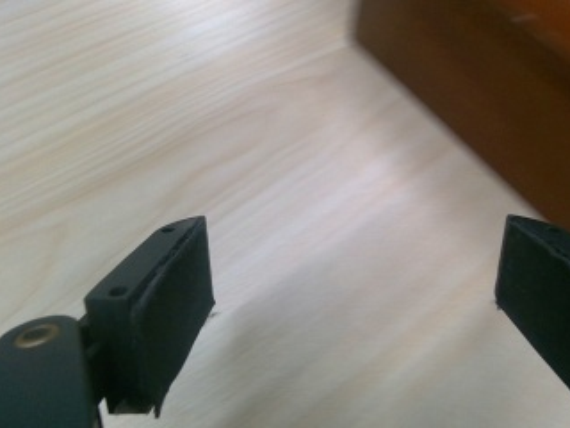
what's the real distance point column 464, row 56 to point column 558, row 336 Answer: 10.6 cm
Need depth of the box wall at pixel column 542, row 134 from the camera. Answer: 12.7 cm
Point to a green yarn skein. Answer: I don't see a green yarn skein.
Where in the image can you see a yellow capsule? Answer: This image doesn't seem to have a yellow capsule in it.
